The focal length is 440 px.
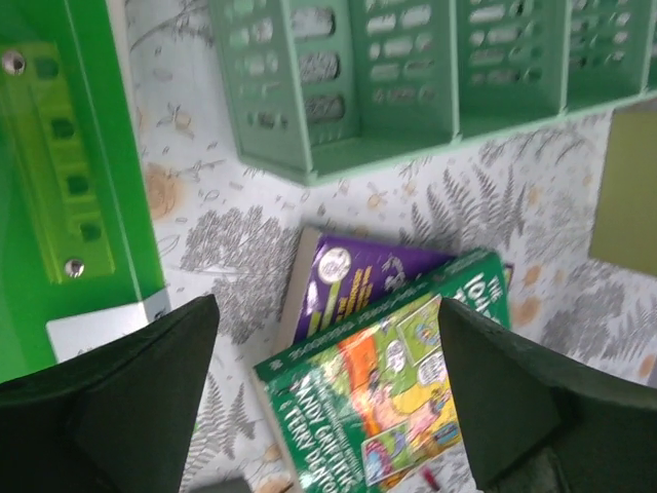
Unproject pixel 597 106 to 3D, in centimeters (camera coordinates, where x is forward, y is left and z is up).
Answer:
(26.0, -16.1, 8.4)

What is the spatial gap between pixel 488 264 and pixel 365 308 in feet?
0.322

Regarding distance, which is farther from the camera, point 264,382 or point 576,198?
point 576,198

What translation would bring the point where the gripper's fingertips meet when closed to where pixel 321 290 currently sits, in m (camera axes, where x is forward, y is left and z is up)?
(0.134, 0.003, -0.008)

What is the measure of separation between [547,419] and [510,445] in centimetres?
1.8

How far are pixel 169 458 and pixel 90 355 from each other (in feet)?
0.099

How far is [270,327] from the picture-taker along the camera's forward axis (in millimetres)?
299

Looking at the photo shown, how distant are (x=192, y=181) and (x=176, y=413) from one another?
166 millimetres

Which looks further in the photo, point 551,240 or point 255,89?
point 551,240

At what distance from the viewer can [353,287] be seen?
0.295m

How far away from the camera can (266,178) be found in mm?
269

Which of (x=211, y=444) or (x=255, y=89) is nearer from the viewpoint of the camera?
(x=255, y=89)

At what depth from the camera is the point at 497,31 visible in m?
0.278

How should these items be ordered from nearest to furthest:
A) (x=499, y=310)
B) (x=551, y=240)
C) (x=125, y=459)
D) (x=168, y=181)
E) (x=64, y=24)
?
1. (x=125, y=459)
2. (x=64, y=24)
3. (x=168, y=181)
4. (x=499, y=310)
5. (x=551, y=240)

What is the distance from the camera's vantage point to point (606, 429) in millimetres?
56

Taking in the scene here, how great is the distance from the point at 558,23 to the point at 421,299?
0.179 metres

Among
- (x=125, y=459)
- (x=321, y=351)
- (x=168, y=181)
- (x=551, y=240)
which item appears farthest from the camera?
(x=551, y=240)

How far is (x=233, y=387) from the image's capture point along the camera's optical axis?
0.297m

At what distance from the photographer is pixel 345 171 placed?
19.1 cm

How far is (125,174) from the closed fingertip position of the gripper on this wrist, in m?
0.121

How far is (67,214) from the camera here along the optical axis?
196mm

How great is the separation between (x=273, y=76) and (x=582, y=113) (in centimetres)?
18.4

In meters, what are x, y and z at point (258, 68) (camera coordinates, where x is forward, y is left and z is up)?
(0.199, 0.032, 0.080)

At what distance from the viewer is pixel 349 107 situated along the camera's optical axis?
0.278 m

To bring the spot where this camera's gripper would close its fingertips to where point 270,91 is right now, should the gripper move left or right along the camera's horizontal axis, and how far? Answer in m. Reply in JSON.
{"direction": "left", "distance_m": 0.025}

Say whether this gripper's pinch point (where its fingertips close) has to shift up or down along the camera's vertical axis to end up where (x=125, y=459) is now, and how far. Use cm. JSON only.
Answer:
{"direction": "down", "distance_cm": 1.9}

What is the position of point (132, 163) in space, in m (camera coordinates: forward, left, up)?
(0.207, 0.092, 0.039)
